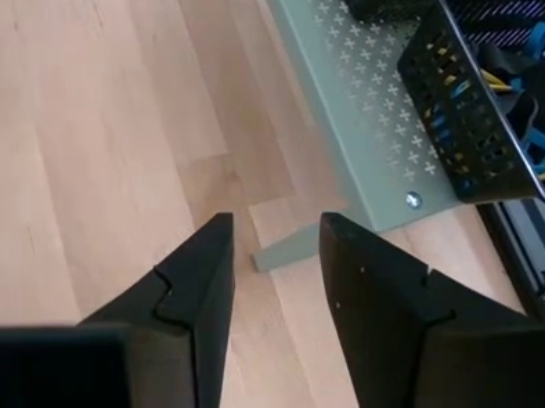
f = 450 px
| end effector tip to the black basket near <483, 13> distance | 20.9 centimeters |
